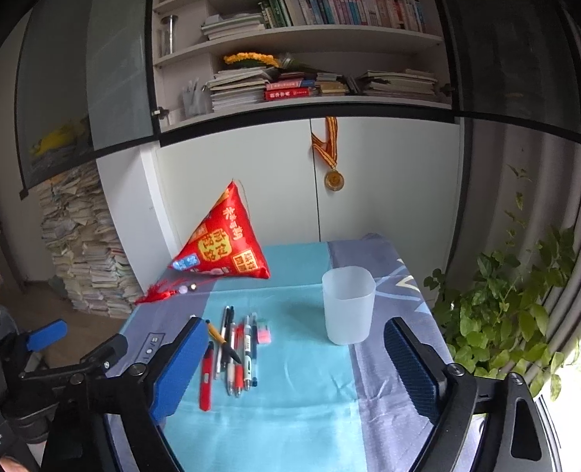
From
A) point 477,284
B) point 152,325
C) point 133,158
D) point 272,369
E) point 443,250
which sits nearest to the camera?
point 272,369

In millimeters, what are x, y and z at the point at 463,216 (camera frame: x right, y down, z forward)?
(686, -91, 783)

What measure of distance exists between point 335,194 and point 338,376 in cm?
58.3

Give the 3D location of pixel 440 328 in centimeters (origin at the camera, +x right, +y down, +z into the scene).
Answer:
(46.1, 27.8, 59.7)

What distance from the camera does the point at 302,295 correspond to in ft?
1.413

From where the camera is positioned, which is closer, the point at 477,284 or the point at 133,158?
the point at 477,284

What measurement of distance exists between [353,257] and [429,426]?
0.388 m

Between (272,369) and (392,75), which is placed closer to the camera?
(272,369)

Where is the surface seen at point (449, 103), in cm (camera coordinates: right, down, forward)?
(54.4, -47.8, 61.3)

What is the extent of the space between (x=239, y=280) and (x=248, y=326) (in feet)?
0.481

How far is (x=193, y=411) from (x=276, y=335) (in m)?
0.177

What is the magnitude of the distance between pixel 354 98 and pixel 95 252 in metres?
1.314

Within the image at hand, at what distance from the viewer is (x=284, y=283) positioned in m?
0.472

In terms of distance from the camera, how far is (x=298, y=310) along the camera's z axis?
400 millimetres

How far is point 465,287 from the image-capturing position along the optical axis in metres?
0.785

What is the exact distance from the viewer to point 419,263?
2.815ft

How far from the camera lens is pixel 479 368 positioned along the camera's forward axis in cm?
40.1

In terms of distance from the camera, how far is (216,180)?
0.748 meters

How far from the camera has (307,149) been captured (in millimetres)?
696

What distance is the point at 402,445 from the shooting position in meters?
0.168

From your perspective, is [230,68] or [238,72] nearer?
[238,72]

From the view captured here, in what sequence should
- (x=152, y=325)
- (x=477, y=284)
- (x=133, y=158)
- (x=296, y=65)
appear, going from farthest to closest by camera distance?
(x=296, y=65) > (x=133, y=158) > (x=477, y=284) > (x=152, y=325)

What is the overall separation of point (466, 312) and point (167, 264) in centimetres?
96.4
